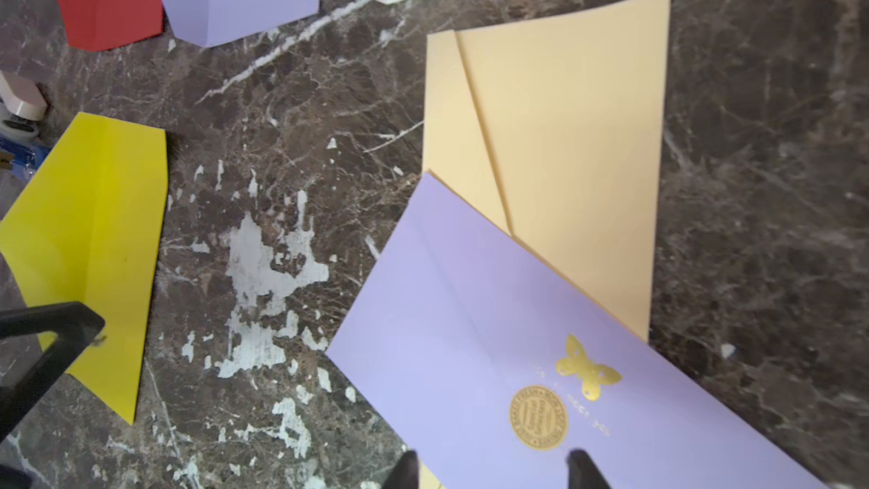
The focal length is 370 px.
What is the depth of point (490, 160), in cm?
17.2
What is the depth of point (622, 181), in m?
0.150
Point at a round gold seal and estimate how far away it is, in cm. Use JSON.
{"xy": [536, 410], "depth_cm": 16.2}
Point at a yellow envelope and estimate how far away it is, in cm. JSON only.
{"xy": [543, 93], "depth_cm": 16.3}
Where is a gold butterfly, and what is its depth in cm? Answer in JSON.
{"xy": [598, 374], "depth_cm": 15.1}
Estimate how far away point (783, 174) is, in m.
0.129
